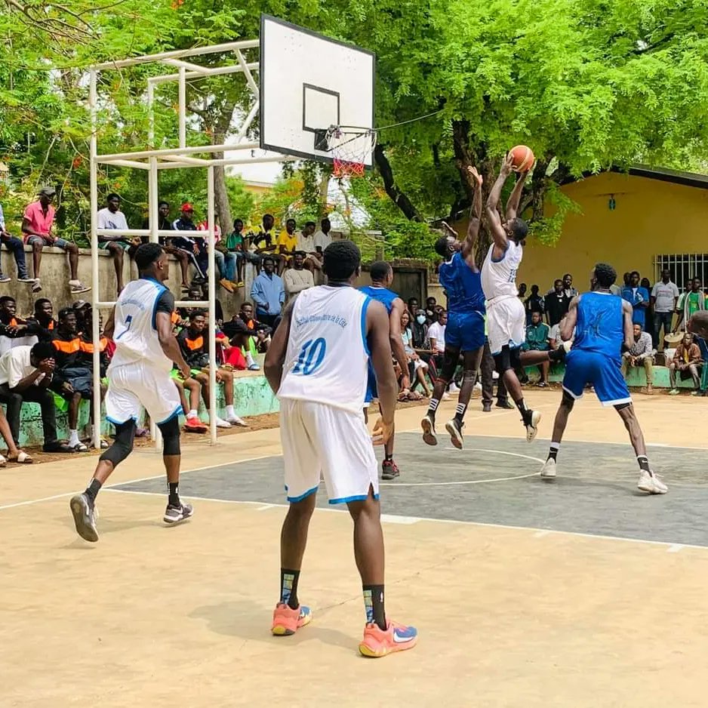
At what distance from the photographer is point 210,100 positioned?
1038 inches

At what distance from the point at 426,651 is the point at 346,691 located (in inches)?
25.9

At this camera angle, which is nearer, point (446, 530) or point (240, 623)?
point (240, 623)

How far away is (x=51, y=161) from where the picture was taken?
22641 millimetres

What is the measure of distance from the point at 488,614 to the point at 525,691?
1.18m

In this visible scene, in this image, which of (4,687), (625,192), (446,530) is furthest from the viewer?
(625,192)

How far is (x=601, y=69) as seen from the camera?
20047 millimetres

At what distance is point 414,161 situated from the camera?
24641 millimetres

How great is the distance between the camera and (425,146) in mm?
21906

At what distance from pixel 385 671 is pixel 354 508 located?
2.57 feet

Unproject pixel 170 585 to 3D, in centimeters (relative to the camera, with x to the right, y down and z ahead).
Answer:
(-107, 136, 625)

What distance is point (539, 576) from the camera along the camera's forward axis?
252 inches

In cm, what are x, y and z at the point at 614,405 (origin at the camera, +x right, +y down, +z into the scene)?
(225, 45, 923)

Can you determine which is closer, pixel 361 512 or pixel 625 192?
pixel 361 512

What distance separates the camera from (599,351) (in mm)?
9227

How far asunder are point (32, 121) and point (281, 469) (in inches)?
171

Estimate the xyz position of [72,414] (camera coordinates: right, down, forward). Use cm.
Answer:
(-326, 71, 1237)

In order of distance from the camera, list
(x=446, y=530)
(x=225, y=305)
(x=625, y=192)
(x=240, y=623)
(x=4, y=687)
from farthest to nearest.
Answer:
(x=625, y=192), (x=225, y=305), (x=446, y=530), (x=240, y=623), (x=4, y=687)

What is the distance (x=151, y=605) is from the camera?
5.81 m

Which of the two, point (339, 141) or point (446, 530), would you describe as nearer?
point (446, 530)

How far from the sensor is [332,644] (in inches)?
201

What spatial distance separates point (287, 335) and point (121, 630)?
5.58ft

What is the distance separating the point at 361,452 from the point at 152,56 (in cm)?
792
